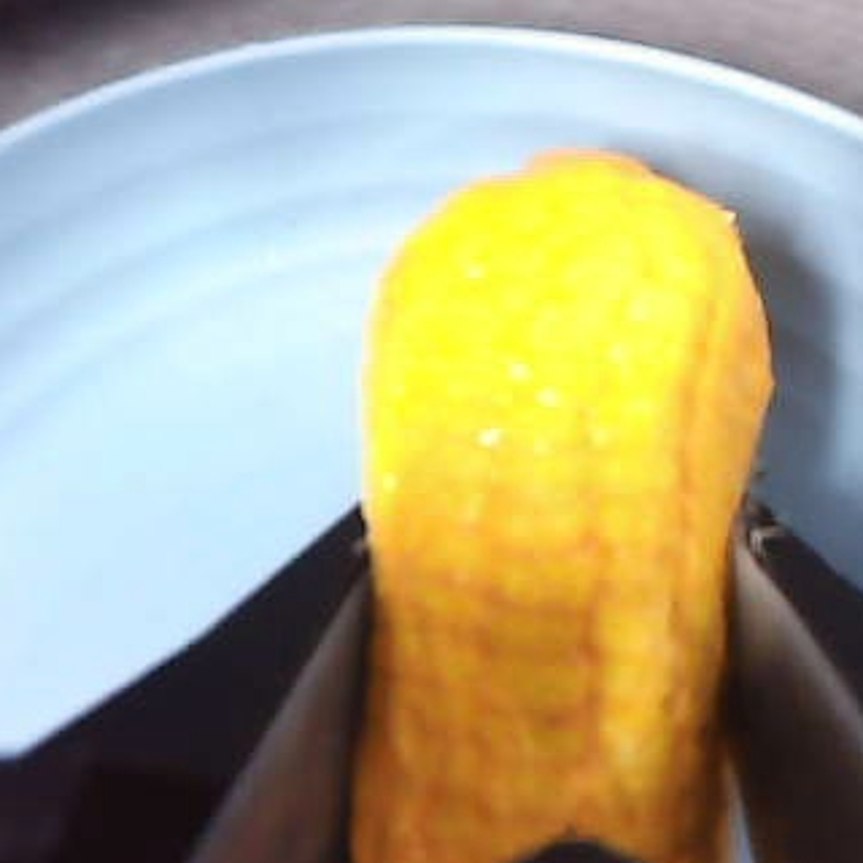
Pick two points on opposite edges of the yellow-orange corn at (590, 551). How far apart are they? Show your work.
Actual size ≈ 3.2 cm
Edges: (373, 545), (727, 556)
Size in pixels = sqrt((727 - 373)^2 + (556 - 545)^2) = 354 px
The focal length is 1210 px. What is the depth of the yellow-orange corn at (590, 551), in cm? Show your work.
Depth = focal length * actual size / size in pixels = 1210 * 3.2 / 354 = 10.9 cm
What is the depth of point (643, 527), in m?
0.102
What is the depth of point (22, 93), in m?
0.170
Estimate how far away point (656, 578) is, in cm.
10.2
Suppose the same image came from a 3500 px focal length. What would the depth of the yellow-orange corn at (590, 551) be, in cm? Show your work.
Depth = focal length * actual size / size in pixels = 3500 * 3.2 / 354 = 31.6 cm
